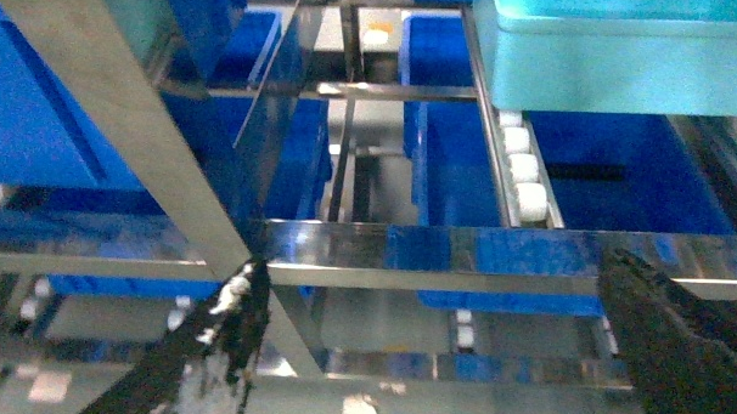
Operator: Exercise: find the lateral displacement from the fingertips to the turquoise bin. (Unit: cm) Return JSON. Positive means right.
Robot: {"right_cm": 18.3}
